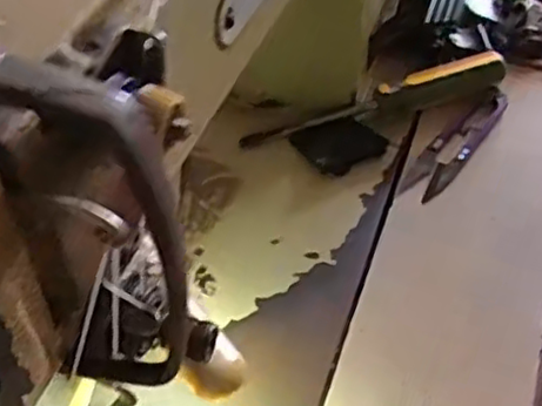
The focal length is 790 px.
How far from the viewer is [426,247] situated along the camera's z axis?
1.354 feet

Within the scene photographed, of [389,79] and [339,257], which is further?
[389,79]

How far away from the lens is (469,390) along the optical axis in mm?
359

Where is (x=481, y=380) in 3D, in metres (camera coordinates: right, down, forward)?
(0.099, 0.083, 0.363)

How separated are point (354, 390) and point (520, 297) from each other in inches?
4.06

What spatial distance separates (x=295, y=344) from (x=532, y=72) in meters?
0.26

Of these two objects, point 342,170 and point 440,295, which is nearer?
point 440,295

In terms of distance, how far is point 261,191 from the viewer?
44.0 cm

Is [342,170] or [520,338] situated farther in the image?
[342,170]

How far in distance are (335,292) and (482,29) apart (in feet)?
0.74

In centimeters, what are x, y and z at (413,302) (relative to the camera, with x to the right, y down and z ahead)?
(7.2, 5.0, 39.3)

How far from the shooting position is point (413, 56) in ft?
1.66

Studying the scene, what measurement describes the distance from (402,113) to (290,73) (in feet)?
0.24

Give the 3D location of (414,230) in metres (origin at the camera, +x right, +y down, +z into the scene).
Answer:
(0.078, 0.015, 0.420)

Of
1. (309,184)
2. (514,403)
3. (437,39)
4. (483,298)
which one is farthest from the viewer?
(437,39)

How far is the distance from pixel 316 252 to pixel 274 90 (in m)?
0.12

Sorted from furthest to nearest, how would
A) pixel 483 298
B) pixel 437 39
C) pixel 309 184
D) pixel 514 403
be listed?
pixel 437 39, pixel 309 184, pixel 483 298, pixel 514 403

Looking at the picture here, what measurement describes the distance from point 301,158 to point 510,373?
6.60 inches

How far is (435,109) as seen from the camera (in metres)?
0.47

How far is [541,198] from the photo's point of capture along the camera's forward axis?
0.43m

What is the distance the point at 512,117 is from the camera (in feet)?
1.55

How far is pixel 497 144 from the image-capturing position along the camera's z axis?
45.9cm

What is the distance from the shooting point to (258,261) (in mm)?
407
